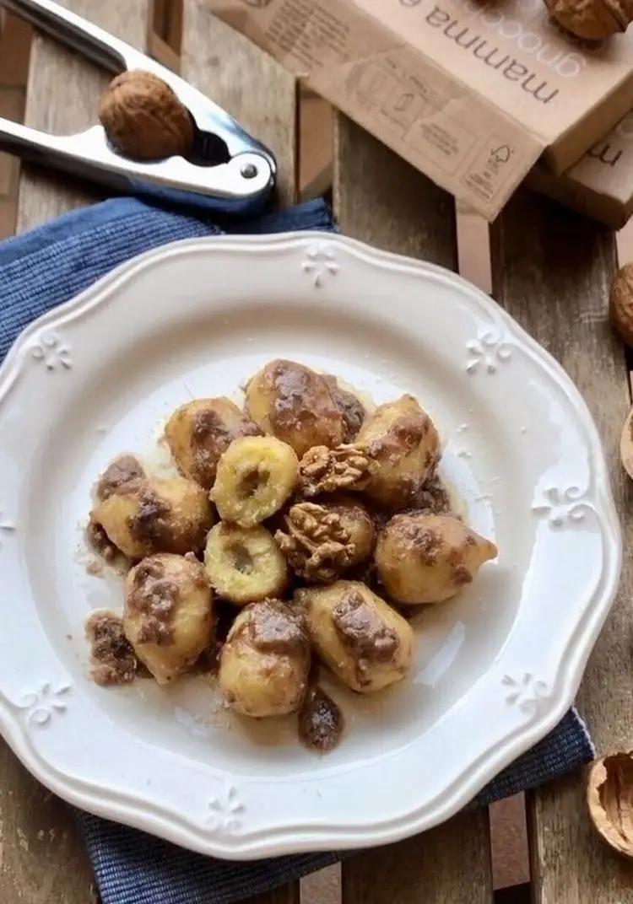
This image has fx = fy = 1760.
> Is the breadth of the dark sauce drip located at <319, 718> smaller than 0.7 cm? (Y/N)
N
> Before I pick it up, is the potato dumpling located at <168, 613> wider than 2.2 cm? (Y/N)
Y
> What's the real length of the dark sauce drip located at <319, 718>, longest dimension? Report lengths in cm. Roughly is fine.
3 cm
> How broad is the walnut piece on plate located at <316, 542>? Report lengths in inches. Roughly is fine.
1 in
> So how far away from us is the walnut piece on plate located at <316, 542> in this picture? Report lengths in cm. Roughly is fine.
66 cm
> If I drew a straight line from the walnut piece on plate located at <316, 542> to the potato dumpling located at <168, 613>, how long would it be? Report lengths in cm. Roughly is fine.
6 cm
